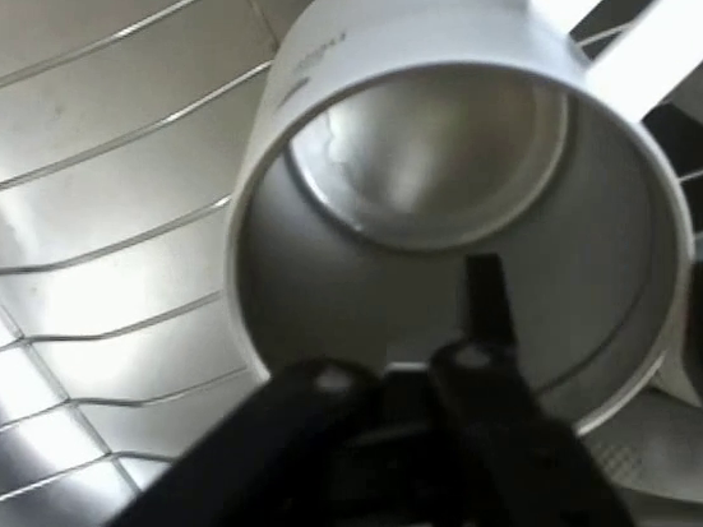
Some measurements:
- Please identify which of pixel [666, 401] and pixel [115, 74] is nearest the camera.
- pixel [666, 401]
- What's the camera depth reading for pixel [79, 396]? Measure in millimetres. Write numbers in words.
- three hundred seventy-three millimetres
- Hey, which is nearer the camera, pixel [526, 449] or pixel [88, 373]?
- pixel [526, 449]
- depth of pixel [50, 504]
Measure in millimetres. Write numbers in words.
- three hundred seventy-seven millimetres
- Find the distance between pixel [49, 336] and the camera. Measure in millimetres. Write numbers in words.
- three hundred sixty-seven millimetres
